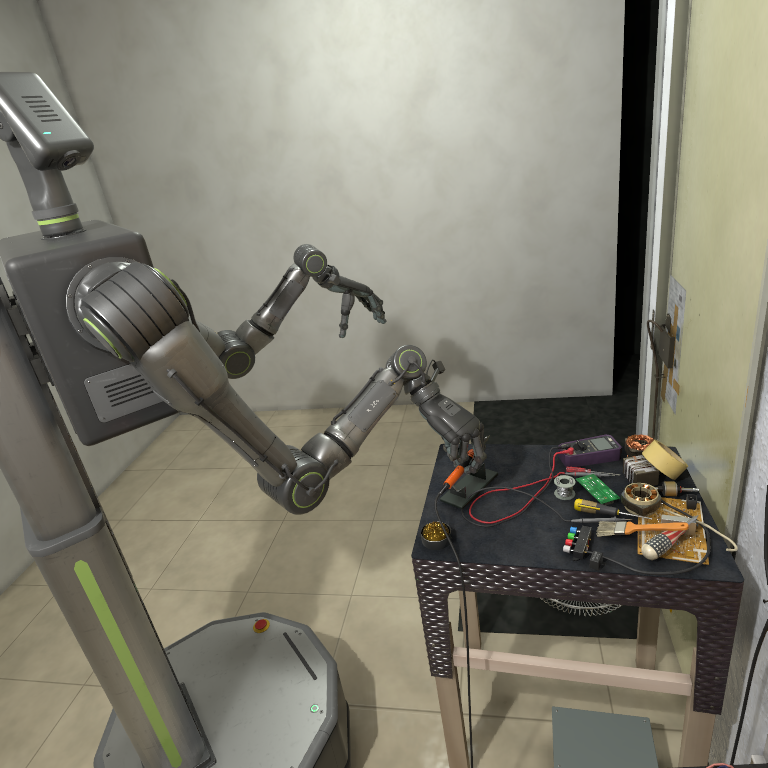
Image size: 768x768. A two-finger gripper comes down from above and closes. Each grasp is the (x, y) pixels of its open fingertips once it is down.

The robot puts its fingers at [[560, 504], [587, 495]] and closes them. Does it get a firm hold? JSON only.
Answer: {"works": false, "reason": "slips"}

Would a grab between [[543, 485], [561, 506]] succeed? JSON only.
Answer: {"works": false, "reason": "slips"}

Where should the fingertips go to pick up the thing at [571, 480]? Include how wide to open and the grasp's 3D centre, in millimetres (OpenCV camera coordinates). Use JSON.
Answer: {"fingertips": [[549, 490], [580, 492]], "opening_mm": 62, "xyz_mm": [382, 227, 1189]}

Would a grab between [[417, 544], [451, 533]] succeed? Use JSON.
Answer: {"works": true}

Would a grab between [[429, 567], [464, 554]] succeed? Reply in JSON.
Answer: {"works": false, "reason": "off_balance"}

